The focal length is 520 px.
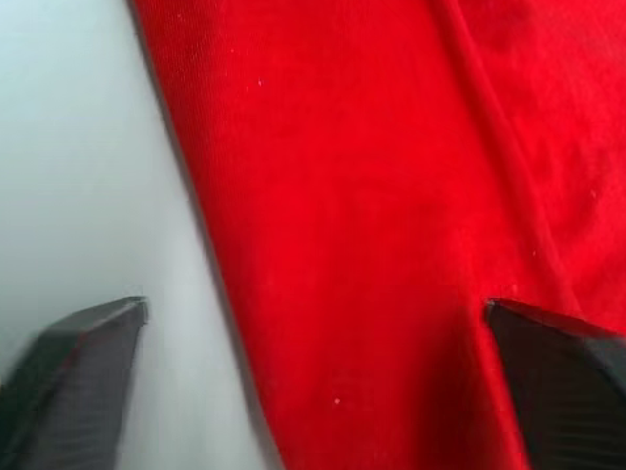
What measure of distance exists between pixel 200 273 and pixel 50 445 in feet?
0.157

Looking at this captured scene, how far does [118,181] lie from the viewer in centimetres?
10.6

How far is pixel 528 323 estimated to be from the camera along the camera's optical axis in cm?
8.6

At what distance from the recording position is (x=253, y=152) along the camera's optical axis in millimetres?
109

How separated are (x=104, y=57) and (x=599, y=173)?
118 mm

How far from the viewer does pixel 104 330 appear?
0.257 feet

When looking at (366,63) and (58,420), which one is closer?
(58,420)

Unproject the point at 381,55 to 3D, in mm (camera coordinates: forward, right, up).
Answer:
(123, 16, 42)

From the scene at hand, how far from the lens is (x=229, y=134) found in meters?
0.109

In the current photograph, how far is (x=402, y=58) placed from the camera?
0.124 m

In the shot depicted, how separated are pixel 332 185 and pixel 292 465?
0.057 meters

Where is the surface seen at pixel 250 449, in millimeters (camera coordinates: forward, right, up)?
(98, -12, -41)

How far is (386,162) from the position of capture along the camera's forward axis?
11.6 centimetres

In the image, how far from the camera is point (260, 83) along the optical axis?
113mm

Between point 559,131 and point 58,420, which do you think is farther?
point 559,131

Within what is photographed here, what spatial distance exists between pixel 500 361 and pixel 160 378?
6.3 centimetres

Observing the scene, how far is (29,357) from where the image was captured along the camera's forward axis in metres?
0.068

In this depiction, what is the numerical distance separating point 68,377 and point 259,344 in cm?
4.1

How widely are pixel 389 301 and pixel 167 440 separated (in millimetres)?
51

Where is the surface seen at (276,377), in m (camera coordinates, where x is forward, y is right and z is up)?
(0.098, -0.007, -0.027)
